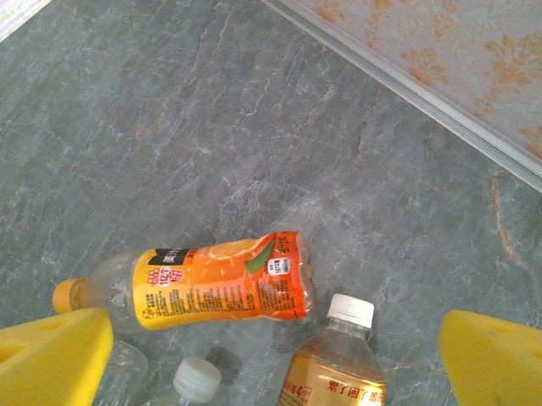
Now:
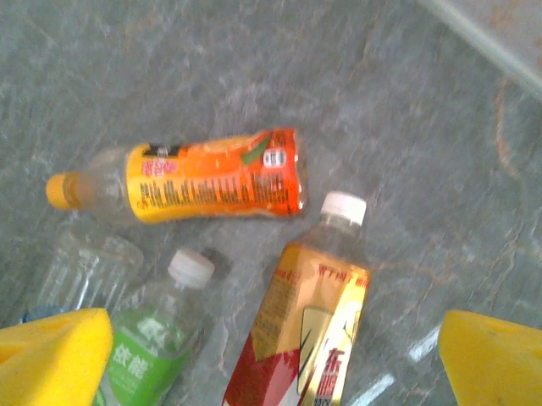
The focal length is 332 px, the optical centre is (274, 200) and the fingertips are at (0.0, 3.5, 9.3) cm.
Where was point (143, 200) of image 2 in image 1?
[148, 310]
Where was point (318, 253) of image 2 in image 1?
[328, 366]
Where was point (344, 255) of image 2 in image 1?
[354, 365]
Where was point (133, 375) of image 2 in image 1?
out of view
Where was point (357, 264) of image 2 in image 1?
[370, 376]
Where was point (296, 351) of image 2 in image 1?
out of view
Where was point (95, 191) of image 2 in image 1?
[100, 301]
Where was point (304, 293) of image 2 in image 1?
out of view
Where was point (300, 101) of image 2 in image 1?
[301, 196]
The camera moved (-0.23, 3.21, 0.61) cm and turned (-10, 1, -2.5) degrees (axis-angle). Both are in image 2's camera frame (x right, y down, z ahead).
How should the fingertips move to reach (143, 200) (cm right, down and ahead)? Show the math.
Same point in image 1: (148, 310)
Lens distortion: small
With the camera's turn undone = (148, 310) rotated by (10, -1, 2.5) degrees = (143, 244)
Parallax in y = 244 − 200 = 44 px
Pixels from centre = 244 − 200 = 44 px
Depth = (focal length × move down − pixels from centre × move ahead) ÷ parallax = (332 × 3.21 − 44 × 0.61) ÷ 44 = (1065.72 − 26.84) ÷ 44 = 1038.88 ÷ 44 = 23.6 cm
Right of the camera = (x − centre x) × depth ÷ focal length = (143 − 274) × 23.6 ÷ 332 = -9.3 cm
Down from the camera = (y − centre y) × depth ÷ focal length = (200 − 200) × 23.6 ÷ 332 = 0.0 cm
Offset = (right, down, depth) − fingertips = (-9.3, 0.0, 23.6) − (0.0, 3.5, 9.3) = (-9.3, -3.5, 14.3) cm
Between the fingers? no
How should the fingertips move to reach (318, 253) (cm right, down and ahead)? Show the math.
Same point in image 1: (328, 366)
Lens distortion: small
With the camera's turn undone = (328, 366) rotated by (10, -1, 2.5) degrees = (313, 300)
Parallax in y = 300 − 253 = 47 px
Pixels from centre = 300 − 200 = 100 px
Depth = (focal length × move down − pixels from centre × move ahead) ÷ parallax = (332 × 3.21 − 100 × 0.61) ÷ 47 = (1065.72 − 61) ÷ 47 = 1004.72 ÷ 47 = 21.4 cm
Right of the camera = (x − centre x) × depth ÷ focal length = (318 − 274) × 21.4 ÷ 332 = 2.8 cm
Down from the camera = (y − centre y) × depth ÷ focal length = (253 − 200) × 21.4 ÷ 332 = 3.4 cm
Offset = (right, down, depth) − fingertips = (2.8, 3.4, 21.4) − (0.0, 3.5, 9.3) = (2.8, -0.1, 12.1) cm
Between the fingers? no
